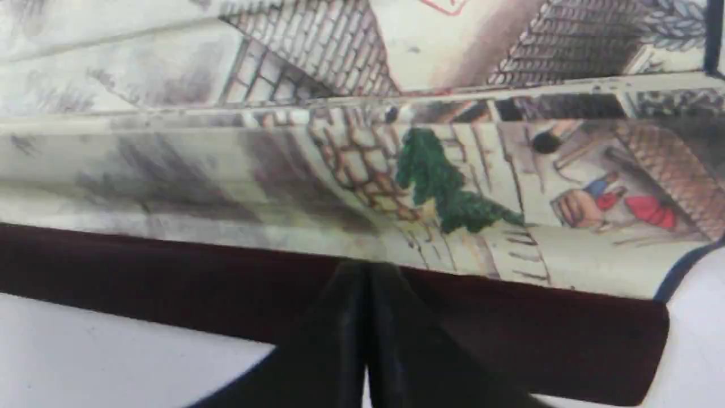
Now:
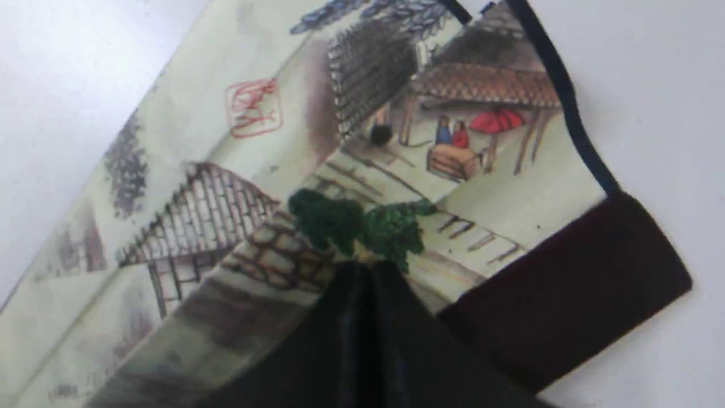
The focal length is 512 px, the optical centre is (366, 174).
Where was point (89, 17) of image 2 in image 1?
out of view
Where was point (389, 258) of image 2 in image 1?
moved
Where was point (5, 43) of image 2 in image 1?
out of view
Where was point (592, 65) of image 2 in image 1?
out of view
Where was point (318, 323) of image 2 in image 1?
on the gripper
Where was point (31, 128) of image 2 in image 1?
out of view
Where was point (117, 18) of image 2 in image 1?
out of view
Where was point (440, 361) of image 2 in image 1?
on the gripper
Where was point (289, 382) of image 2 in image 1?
on the gripper
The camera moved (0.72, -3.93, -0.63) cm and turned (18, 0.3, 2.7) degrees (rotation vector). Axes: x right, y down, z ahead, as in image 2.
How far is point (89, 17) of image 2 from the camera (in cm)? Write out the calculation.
Same point in image 1: out of view, so can't triangulate
Depth by eye ≈ 14.2 cm
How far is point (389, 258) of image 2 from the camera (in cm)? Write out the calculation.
Same point in image 1: it moved, so can't triangulate
Depth by eye ≈ 11.9 cm
